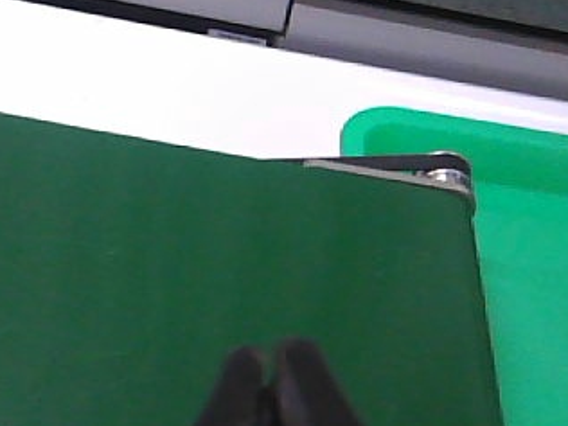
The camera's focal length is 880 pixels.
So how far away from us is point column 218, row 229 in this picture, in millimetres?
357 millimetres

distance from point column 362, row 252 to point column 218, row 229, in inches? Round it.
2 inches

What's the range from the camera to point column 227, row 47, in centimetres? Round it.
56 centimetres

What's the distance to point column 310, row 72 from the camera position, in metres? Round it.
0.56 metres

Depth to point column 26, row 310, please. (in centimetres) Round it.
31 centimetres

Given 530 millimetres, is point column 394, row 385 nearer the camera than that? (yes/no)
Yes

